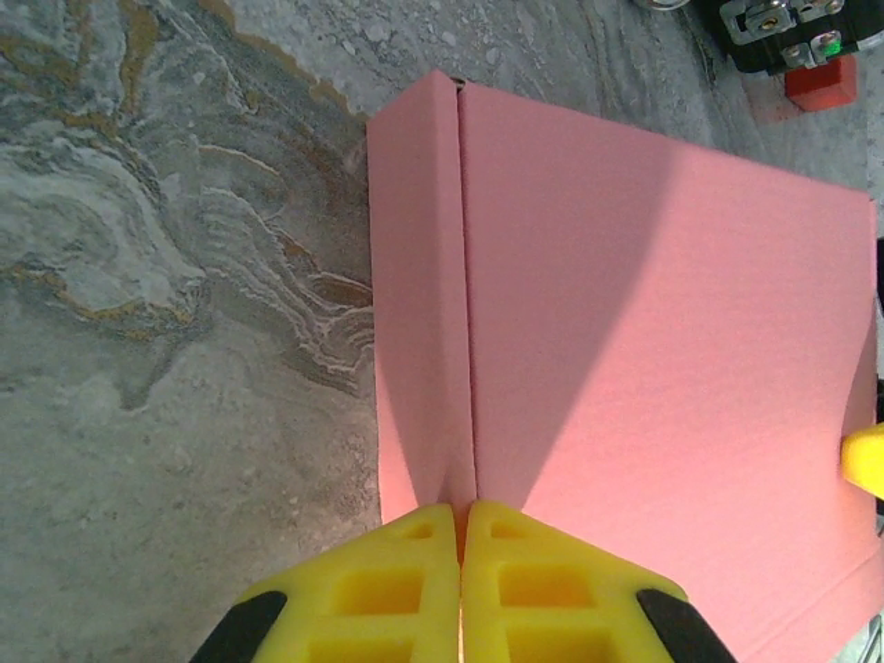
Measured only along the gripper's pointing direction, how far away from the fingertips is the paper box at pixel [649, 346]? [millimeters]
Around 37 millimeters to go.
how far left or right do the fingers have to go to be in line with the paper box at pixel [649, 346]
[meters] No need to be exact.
Probably 0.04 meters right.
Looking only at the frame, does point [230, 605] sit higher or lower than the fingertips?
Point [230, 605] is lower in the frame.
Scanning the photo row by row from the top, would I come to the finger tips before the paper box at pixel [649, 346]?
No.
